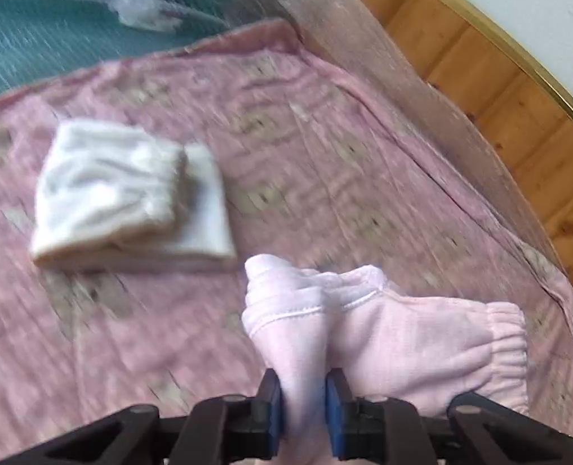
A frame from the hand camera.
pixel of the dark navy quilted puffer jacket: not in this picture
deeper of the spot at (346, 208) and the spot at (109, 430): the spot at (346, 208)
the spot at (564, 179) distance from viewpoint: 19.9 inches
